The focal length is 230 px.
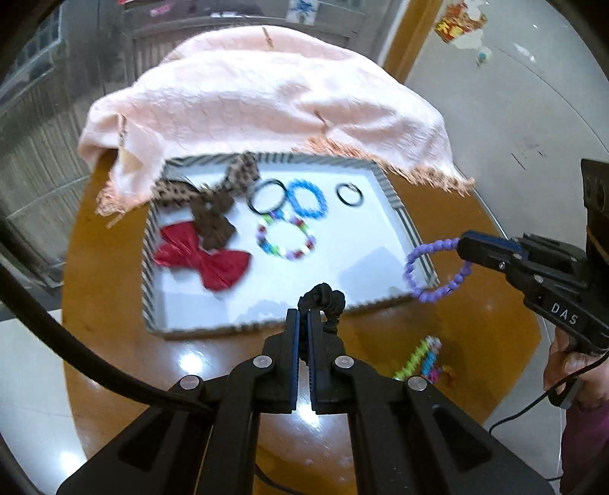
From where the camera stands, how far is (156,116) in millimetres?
257

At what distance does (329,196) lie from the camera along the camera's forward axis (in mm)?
336

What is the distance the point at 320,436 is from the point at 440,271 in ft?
0.941

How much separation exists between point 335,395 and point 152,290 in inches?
7.97

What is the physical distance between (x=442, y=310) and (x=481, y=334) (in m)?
0.099

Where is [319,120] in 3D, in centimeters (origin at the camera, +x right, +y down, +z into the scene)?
(2.7, -25.2, 38.5)

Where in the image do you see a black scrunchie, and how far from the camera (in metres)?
(324, 301), 0.128 metres

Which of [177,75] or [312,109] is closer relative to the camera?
[177,75]

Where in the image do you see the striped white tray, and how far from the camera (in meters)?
[404,213], 0.314 meters

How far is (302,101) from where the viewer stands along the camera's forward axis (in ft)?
1.158

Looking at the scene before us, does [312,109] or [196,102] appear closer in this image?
[196,102]

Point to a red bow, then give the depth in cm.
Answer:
(209,263), 22.4 cm

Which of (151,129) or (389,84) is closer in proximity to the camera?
(151,129)

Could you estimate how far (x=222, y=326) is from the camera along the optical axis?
18.1 cm

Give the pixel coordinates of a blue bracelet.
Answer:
(306, 198)

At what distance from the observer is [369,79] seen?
380 millimetres

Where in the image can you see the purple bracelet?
(430, 293)

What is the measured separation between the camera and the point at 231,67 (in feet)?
0.942

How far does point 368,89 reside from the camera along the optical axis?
1.154 ft

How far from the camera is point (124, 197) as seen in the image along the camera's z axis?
0.247 m

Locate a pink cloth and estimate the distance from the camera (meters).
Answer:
[267,103], 0.304 meters

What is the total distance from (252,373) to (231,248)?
204mm

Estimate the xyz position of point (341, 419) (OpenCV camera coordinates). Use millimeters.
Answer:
(38, 167, 195)
